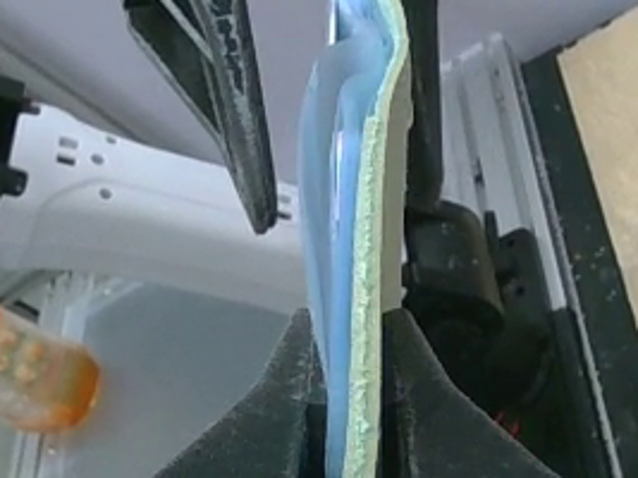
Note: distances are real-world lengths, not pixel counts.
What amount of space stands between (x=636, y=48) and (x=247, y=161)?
0.528 m

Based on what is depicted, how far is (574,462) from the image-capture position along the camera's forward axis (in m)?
0.524

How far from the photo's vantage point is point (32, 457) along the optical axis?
35.50 inches

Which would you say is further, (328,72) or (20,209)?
(20,209)

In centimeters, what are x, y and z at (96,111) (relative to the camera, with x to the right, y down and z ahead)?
(-18.1, -10.4, 77.3)

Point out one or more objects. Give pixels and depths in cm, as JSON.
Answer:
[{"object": "card holder", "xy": [359, 187], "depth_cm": 12.1}]

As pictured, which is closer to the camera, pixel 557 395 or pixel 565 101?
pixel 557 395

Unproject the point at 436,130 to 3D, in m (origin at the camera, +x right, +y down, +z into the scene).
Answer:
(0.027, -0.025, 0.211)

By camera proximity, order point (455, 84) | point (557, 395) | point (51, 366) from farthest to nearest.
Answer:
1. point (51, 366)
2. point (455, 84)
3. point (557, 395)

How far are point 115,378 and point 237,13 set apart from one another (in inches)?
28.63

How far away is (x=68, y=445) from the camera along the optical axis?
872 millimetres

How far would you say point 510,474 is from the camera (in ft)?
0.267

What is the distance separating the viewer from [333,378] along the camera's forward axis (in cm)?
10.4

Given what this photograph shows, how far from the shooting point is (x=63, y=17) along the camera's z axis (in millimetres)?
716

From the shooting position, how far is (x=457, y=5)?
2.388 feet

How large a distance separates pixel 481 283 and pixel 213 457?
1.366ft

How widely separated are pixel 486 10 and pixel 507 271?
229mm

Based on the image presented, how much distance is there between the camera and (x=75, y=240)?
426mm
